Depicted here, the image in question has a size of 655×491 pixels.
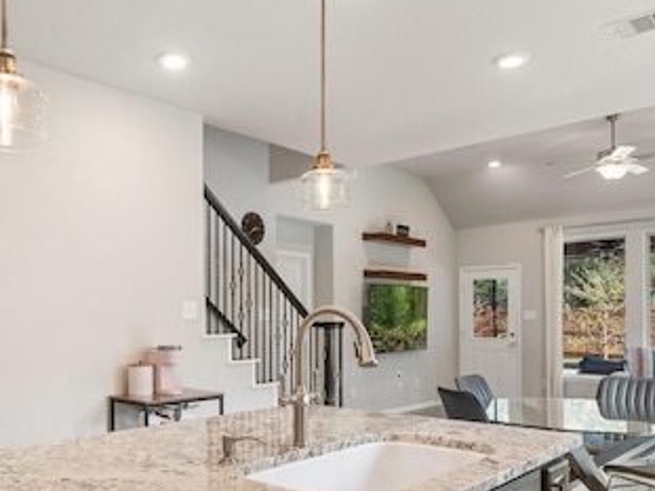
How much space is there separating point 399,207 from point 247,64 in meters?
4.89

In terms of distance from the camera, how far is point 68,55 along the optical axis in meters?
3.45

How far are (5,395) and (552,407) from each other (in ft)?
11.0

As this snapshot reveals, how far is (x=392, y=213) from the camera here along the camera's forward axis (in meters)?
8.27

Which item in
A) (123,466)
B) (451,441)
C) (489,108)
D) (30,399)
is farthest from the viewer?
(489,108)

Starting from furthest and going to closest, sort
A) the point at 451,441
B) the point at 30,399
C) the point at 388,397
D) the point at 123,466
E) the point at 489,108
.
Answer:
the point at 388,397
the point at 489,108
the point at 30,399
the point at 451,441
the point at 123,466

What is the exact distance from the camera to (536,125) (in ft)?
17.1

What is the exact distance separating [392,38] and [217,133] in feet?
9.36

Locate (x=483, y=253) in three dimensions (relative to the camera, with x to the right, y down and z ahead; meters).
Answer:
(2.13, 0.17, 9.40)

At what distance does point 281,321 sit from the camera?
5.43 meters

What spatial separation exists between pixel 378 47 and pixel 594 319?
20.6 feet

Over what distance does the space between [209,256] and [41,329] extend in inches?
77.8

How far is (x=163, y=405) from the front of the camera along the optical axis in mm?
3461

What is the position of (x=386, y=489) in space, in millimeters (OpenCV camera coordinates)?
(176, 750, 1914)

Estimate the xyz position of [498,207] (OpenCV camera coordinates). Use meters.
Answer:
(2.21, -0.45, 9.03)

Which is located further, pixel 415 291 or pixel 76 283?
pixel 415 291

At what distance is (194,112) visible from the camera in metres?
4.44

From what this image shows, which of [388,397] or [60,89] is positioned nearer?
[60,89]

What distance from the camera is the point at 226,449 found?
155cm

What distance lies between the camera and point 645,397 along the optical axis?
4.36 m

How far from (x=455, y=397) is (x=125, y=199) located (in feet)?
7.62

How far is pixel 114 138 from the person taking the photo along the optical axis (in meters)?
3.89

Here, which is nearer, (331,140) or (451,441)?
(451,441)
